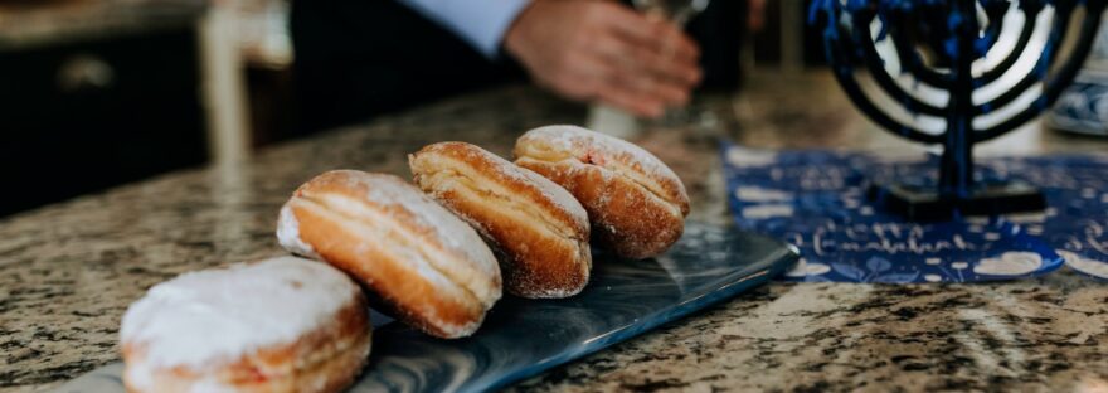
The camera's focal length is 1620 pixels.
(1) What distance is the menorah base from the camera at? I need it in m.
Solution: Approximately 0.87 metres.
(2) What's the as-the-crow-flies distance from the menorah base at (957,207) to the powdered sugar donut at (395,248)? I need it in m.
Solution: I get 0.38 metres.
(3) How long is the menorah base physically? I need it in m.
Solution: Around 0.10 metres long.
(4) How far off is the powdered sugar donut at (395,248) from whoever took this picture? I need it in m.
Solution: 0.61 metres.
(5) The powdered sugar donut at (395,248) — real length? I need it in m.
Solution: I make the powdered sugar donut at (395,248) about 0.09 metres.
